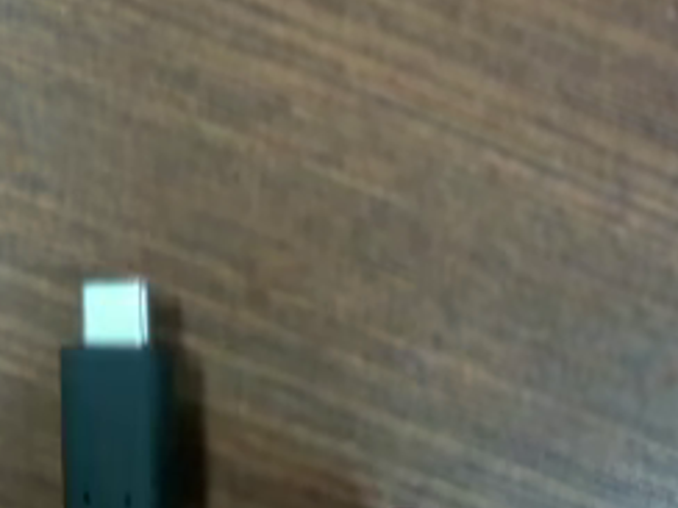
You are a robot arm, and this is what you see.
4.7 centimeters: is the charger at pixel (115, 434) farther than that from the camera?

Yep.

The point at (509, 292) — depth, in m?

0.109 meters.

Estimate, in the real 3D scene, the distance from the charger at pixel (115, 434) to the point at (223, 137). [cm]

3.5 centimeters.

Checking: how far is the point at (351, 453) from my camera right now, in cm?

10.4 centimeters.

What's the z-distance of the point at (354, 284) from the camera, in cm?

10.5 centimeters.

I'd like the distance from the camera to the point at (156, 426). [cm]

9.3 centimeters.

